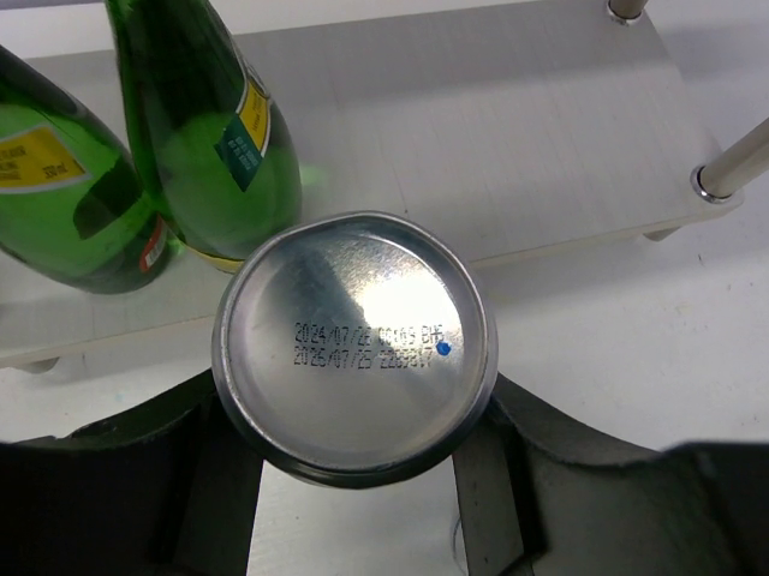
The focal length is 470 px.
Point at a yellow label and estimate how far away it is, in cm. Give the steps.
Location: (36, 161)
Endpoints: (34, 128), (46, 189)
Span in pixels = √((46 - 34)² + (189 - 128)²) = 62 px
Real span ≈ 2.1 cm
Depth = focal length · real span / span in pixels = 470 · 2.1 / 62 = 15.9 cm
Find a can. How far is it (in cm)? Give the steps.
Location: (356, 354)
Endpoints: (217, 389), (490, 315)
Span in pixels = √((490 - 217)² + (389 - 315)²) = 283 px
Real span ≈ 5.4 cm
Depth = focal length · real span / span in pixels = 470 · 5.4 / 283 = 9.0 cm
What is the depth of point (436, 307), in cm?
9.3
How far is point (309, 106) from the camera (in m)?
0.308
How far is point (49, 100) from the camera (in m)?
0.165
